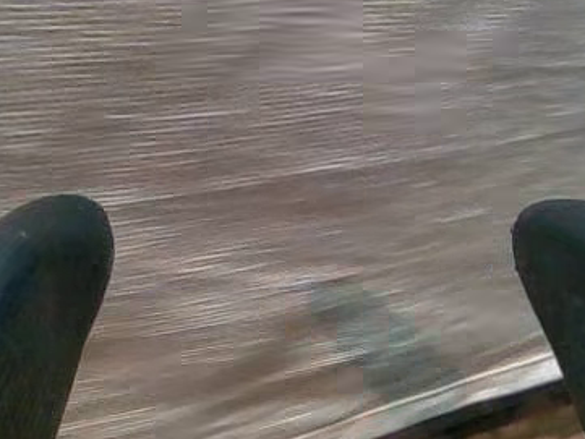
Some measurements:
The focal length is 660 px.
> how far away is the beige cloth at pixel column 227, row 63 from the spot at column 287, row 256
About 7 cm
> The beige cloth at pixel column 227, row 63 or the spot at column 54, row 305: which one is nearer the camera?
The spot at column 54, row 305
> what depth is the spot at column 162, row 12 at
About 14 cm
> what is distance of the spot at column 462, row 138 to the camera
About 21 cm
> The spot at column 368, row 428 is how far from the camera?
About 29 cm
> How far is the spot at column 323, row 127 from where the picture was taken?
About 18 cm
> So how far away from us is the spot at column 477, row 78 in this picture?
About 20 cm
